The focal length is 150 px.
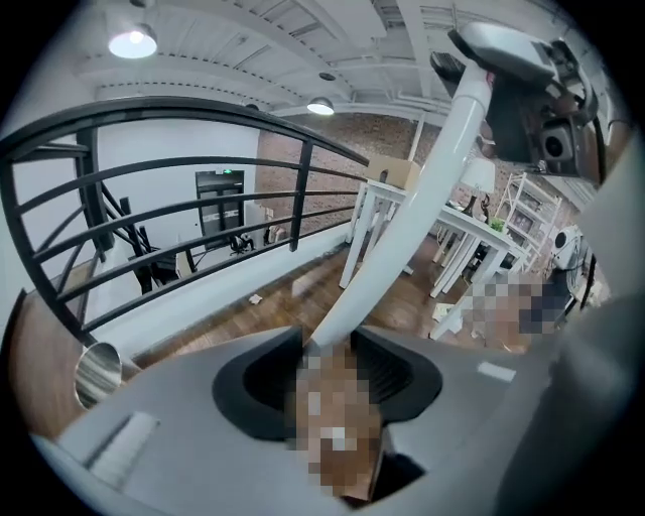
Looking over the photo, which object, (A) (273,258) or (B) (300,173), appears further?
(A) (273,258)

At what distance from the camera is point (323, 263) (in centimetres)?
137.7

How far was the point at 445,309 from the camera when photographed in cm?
105.6

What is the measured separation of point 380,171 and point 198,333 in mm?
1268

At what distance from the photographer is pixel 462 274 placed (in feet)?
5.76

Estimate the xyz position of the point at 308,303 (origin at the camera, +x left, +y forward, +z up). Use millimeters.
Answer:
(89, 948, -324)

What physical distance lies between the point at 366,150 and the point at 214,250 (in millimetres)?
6501

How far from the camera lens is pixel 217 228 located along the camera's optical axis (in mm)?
5635

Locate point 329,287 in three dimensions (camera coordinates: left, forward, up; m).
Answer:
(-0.047, 1.118, -0.255)

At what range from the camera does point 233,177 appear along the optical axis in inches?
201.70

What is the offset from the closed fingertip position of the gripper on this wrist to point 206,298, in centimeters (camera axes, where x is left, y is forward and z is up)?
(64.1, 58.0, -19.2)

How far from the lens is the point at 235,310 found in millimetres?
777

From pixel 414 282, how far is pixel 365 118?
398.7 centimetres

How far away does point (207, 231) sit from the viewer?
17.404ft

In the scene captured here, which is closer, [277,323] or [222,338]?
[222,338]

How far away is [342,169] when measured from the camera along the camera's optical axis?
3.79 meters

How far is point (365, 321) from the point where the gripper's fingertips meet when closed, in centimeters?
91.2

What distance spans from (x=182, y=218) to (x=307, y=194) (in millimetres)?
5634

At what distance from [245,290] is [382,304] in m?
0.96

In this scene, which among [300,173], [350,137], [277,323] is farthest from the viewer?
[350,137]

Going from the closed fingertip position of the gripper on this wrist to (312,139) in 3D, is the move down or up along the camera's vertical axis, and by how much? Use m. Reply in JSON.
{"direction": "up", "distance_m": 0.780}

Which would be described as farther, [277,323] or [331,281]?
[331,281]

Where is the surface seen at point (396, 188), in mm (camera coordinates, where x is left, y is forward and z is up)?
(-363, 672, 319)

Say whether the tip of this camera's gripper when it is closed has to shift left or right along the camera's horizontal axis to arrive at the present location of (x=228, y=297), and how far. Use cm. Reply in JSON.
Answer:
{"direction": "left", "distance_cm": 56.7}

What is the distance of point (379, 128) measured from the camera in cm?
288.8

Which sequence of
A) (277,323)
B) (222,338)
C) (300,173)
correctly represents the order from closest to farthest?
(222,338)
(277,323)
(300,173)

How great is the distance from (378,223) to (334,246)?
22.30 inches
